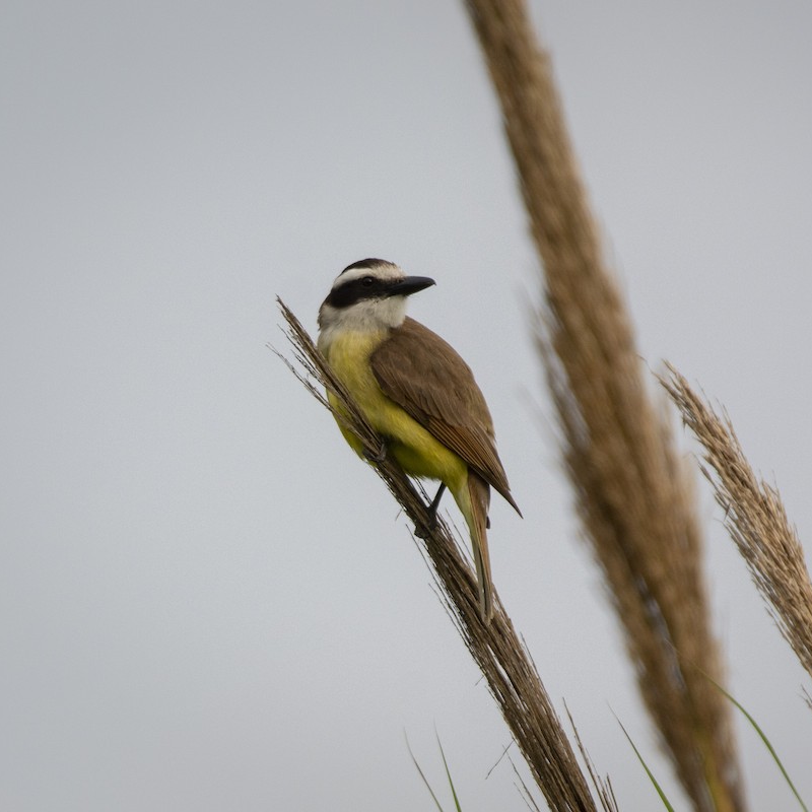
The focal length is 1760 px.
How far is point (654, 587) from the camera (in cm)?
48.9
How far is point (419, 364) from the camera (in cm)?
96.9
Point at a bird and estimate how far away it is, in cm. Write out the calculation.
Location: (413, 397)
Endpoints: (344, 268), (493, 611)
Size in the image = sqrt((493 - 344)^2 + (611 - 268)^2) = 374 px
Physical size: about 20.5 cm
Depth = focal length * physical size / size in the image = 1760 * 20.5 / 374 = 96.5 cm
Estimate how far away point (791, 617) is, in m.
0.598
